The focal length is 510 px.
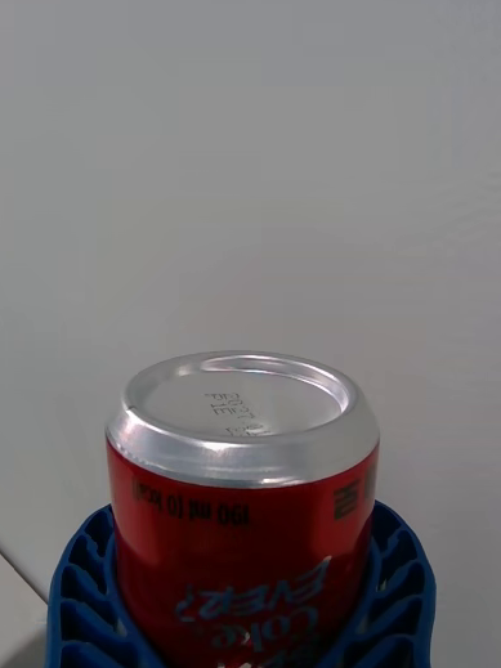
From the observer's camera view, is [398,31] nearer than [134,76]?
Yes

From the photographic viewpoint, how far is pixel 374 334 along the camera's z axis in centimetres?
19.2

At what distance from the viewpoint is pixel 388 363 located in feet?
0.629

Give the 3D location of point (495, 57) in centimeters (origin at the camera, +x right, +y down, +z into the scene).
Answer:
(6.9, -7.9, 14.4)

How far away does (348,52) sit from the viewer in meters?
0.170

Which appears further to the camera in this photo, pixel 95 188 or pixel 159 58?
pixel 95 188

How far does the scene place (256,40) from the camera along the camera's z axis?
0.626 ft

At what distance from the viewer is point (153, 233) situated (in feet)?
0.843

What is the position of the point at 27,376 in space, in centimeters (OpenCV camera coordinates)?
(-17.6, 3.4, 39.4)

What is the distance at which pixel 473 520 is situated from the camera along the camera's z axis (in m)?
0.189

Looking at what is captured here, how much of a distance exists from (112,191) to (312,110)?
0.128 m

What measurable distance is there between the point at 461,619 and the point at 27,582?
47.7 centimetres

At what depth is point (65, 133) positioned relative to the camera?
283 millimetres

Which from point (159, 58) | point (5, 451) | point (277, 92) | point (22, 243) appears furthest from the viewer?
point (5, 451)

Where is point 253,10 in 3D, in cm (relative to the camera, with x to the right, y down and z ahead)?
(0.1, -12.1, 18.9)

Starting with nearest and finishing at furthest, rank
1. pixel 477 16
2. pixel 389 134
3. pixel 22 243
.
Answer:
pixel 477 16 < pixel 389 134 < pixel 22 243

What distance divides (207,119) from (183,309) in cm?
9.1

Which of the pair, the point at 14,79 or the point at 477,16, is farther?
the point at 14,79

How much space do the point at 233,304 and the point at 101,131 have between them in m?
0.119

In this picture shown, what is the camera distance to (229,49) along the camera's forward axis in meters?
0.199

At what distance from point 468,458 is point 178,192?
168 millimetres

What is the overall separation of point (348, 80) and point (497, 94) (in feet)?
0.161

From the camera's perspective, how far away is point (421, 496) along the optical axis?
20.0cm
